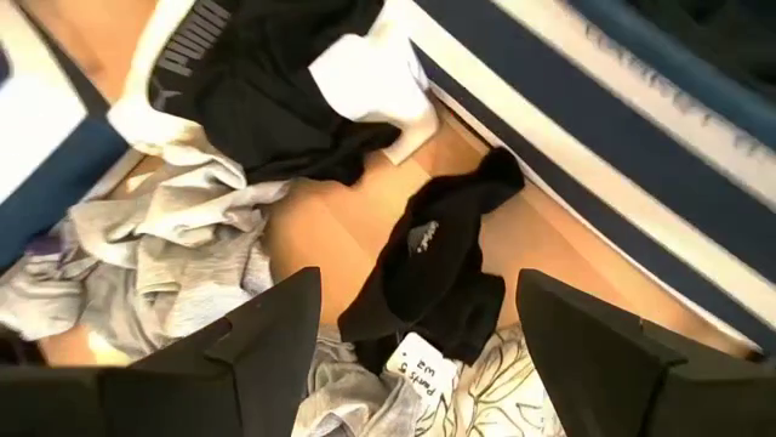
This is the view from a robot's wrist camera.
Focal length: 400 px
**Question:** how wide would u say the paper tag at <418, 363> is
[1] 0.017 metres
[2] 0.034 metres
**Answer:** [2] 0.034 metres

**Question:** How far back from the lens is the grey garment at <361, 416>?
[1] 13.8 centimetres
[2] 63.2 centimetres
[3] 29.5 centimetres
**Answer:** [3] 29.5 centimetres

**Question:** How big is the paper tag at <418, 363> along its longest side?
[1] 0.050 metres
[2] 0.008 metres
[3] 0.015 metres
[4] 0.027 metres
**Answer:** [1] 0.050 metres

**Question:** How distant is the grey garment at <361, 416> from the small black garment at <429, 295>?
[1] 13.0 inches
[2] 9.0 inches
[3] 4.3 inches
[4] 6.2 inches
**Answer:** [3] 4.3 inches

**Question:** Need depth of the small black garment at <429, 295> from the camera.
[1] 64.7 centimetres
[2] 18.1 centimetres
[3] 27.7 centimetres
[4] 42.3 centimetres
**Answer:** [3] 27.7 centimetres

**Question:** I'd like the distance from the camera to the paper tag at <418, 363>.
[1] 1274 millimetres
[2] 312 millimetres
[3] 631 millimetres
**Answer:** [2] 312 millimetres

